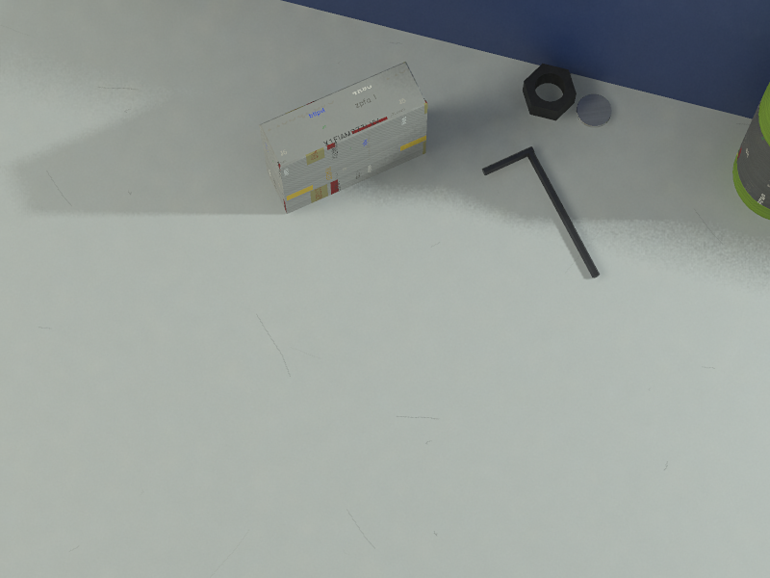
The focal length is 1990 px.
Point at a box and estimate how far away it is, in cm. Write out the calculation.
Position in the image: (346, 137)
Opposite edges: (268, 171), (425, 102)
Span in the image = sqrt((425 - 268)^2 + (171 - 102)^2) = 171 px
True span: about 9.4 cm
Distance from the camera = focal length * true span / span in the image = 1990 * 9.4 / 171 = 109.4 cm
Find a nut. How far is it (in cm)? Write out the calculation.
Position in the image: (553, 78)
Opposite edges: (523, 85), (575, 98)
Span in the image = sqrt((575 - 523)^2 + (98 - 85)^2) = 54 px
True span: about 2.9 cm
Distance from the camera = focal length * true span / span in the image = 1990 * 2.9 / 54 = 106.9 cm
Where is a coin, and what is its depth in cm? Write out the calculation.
Position in the image: (594, 111)
Opposite edges: (577, 111), (611, 111)
Span in the image = 611 - 577 = 34 px
True span: about 1.9 cm
Distance from the camera = focal length * true span / span in the image = 1990 * 1.9 / 34 = 111.2 cm
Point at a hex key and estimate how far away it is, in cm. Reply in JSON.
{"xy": [552, 197], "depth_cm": 108.1}
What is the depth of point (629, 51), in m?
1.061
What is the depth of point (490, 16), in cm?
106.8
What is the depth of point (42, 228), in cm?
108.1
